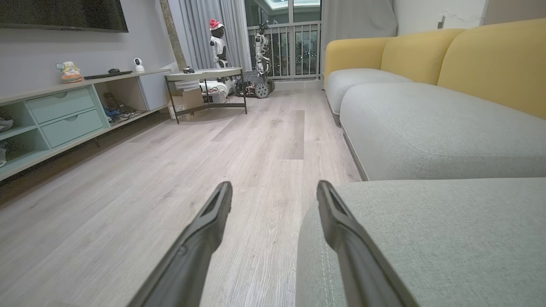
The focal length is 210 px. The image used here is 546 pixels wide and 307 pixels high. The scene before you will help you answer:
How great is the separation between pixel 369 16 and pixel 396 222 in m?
3.340

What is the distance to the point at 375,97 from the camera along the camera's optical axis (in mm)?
1037

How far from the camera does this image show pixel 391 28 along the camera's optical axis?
272.4cm

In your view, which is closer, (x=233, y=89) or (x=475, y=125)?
(x=475, y=125)

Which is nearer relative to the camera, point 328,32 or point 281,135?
point 281,135

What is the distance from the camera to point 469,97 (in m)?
0.909

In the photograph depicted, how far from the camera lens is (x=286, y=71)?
371.8 cm

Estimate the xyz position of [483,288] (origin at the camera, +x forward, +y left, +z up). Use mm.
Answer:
(203, -209, -134)

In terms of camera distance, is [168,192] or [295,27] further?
[295,27]

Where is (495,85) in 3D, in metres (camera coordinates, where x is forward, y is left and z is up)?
(0.907, -0.982, 0.301)

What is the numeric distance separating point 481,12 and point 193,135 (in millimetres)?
2224

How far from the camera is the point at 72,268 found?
2.257 feet

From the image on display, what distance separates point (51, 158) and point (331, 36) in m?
3.445

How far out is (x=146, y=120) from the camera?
7.935 feet

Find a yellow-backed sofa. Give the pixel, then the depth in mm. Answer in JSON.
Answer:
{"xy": [490, 64], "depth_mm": 931}

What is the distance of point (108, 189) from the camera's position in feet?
3.690

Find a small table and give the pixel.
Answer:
(205, 85)

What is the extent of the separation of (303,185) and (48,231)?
1118 mm

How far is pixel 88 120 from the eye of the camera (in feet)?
4.772
